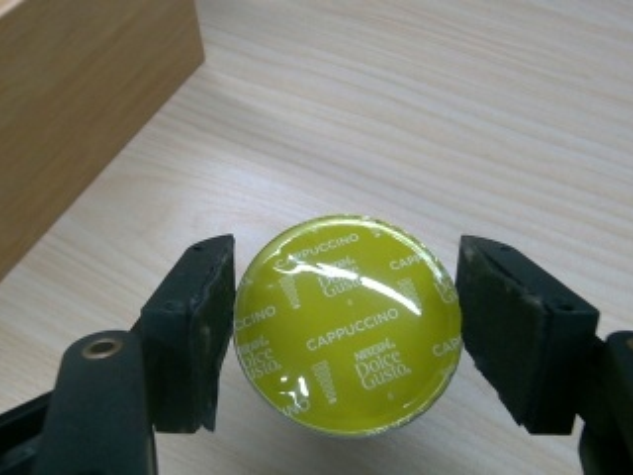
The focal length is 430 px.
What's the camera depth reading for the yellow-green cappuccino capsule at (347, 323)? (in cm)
It's about 8.6 cm away.
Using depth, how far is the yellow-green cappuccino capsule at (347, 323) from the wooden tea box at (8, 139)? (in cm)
~12.8 cm
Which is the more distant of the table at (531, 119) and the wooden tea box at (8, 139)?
The farther one is the table.
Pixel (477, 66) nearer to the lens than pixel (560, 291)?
no
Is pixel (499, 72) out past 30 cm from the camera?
no
